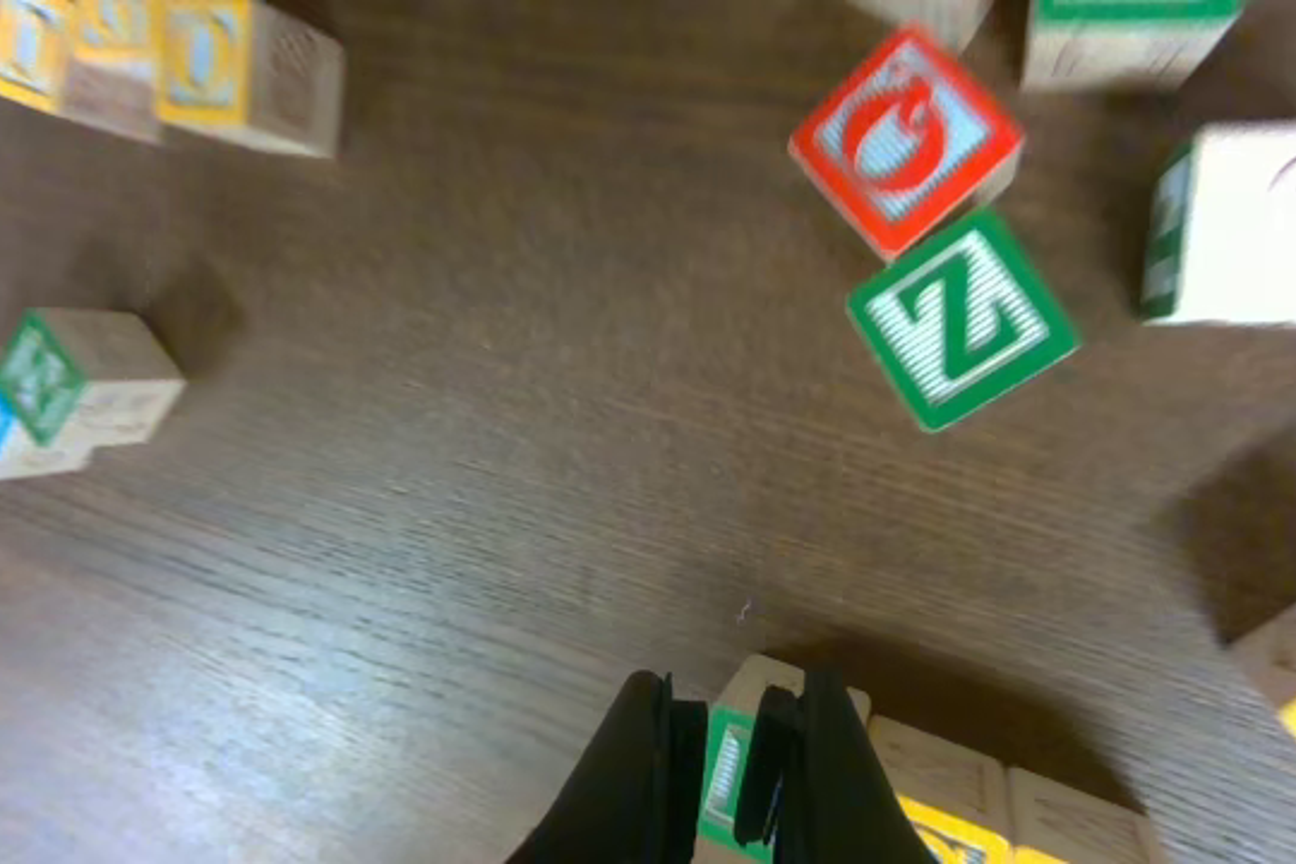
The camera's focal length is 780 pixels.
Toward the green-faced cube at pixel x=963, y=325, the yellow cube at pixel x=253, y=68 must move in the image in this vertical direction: down.
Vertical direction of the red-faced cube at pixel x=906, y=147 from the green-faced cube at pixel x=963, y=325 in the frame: up
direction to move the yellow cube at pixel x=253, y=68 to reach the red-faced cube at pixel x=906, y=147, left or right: right
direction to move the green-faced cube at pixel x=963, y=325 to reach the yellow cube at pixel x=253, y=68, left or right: left
